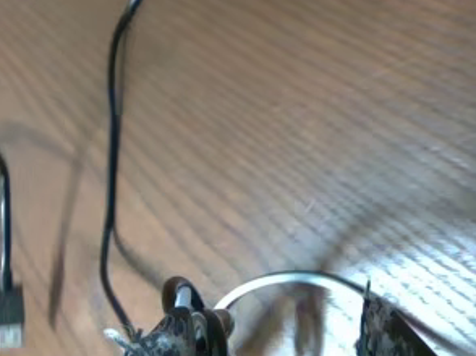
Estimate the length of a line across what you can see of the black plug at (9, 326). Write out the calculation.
True size ≈ 3.3 cm
Edges: (6, 291), (11, 349)
Size in the image = √((11 − 6)² + (349 − 291)²) = 58 px
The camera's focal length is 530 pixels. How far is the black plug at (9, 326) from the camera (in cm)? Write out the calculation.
Depth = focal length × true size ÷ size in the image = 530 × 3.3 ÷ 58 = 30.2 cm
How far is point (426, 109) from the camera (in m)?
0.15
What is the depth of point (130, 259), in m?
0.23
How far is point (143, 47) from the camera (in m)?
0.22
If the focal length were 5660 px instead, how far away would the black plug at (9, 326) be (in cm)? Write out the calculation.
Depth = focal length × true size ÷ size in the image = 5660 × 3.3 ÷ 58 = 322.0 cm
